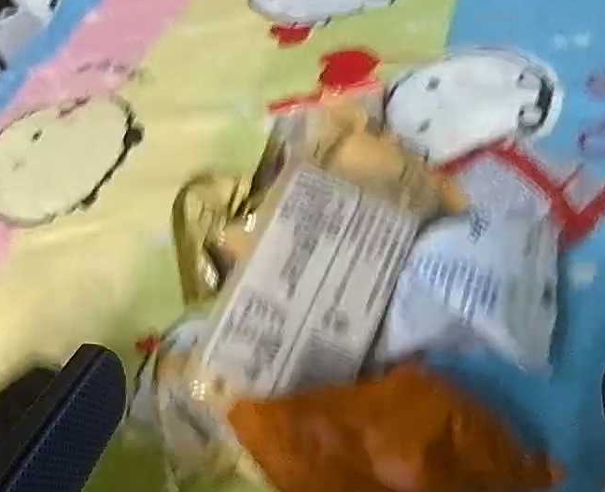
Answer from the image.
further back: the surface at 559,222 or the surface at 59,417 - The surface at 559,222
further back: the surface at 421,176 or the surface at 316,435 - The surface at 421,176
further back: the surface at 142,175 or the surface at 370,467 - The surface at 142,175
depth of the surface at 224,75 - 40 cm
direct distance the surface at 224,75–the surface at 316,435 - 30 cm
